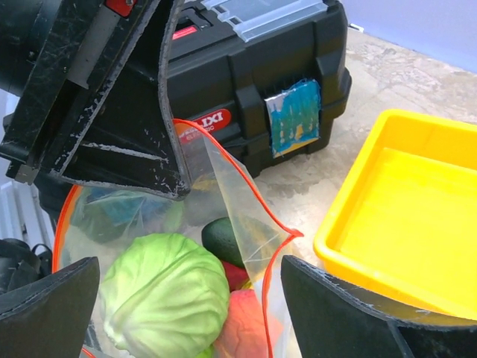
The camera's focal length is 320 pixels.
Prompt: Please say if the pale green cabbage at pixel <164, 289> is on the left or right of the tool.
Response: Left.

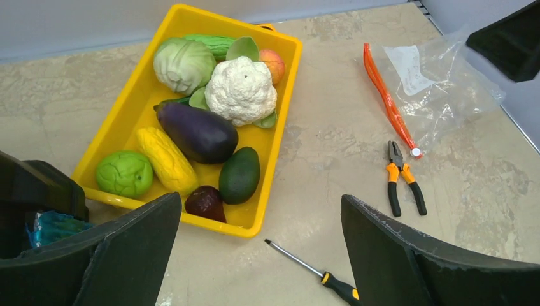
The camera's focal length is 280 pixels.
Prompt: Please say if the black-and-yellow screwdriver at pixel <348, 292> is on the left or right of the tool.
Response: Right.

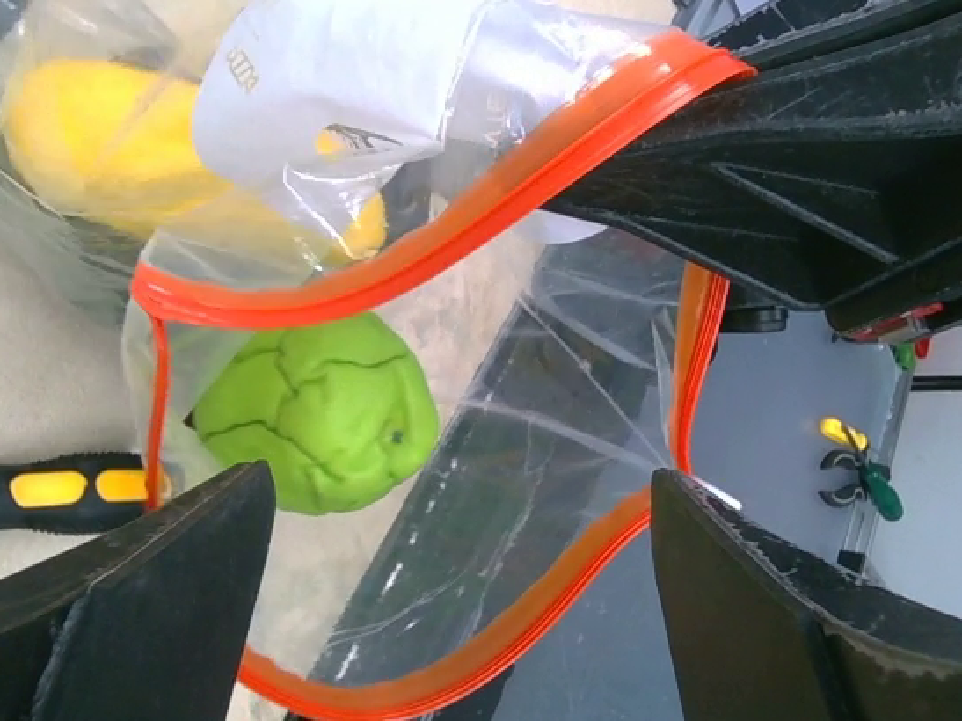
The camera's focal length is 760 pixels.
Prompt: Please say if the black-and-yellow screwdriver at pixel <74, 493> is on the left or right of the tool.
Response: Left.

